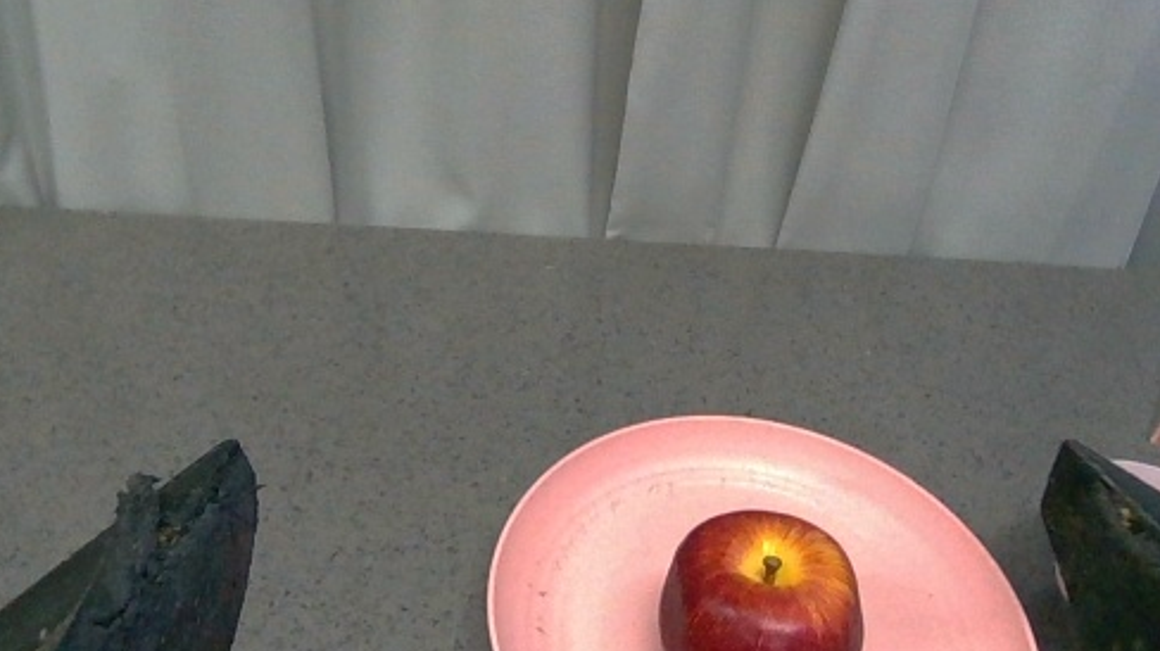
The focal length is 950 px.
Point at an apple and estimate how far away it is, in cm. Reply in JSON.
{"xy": [761, 628], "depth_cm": 33.4}
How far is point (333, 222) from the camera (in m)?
0.72
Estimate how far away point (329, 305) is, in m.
0.62
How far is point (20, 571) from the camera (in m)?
0.43
